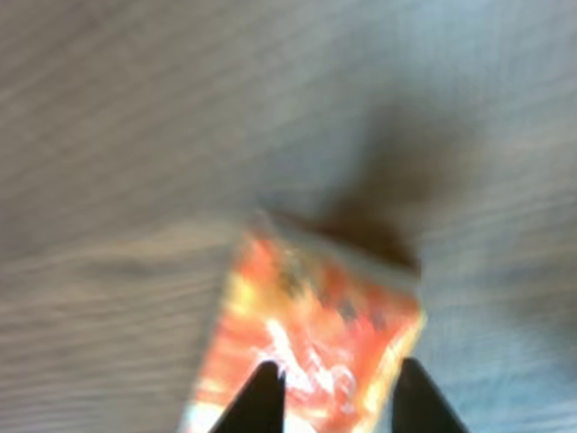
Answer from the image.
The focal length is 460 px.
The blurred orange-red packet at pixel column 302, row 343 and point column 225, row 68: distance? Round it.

3 inches.

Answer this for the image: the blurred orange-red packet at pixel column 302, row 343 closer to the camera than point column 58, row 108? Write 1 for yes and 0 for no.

1

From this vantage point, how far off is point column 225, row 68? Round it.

5 inches.

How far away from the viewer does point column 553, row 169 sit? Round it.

5 inches.

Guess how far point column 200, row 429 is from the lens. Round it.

6 inches.

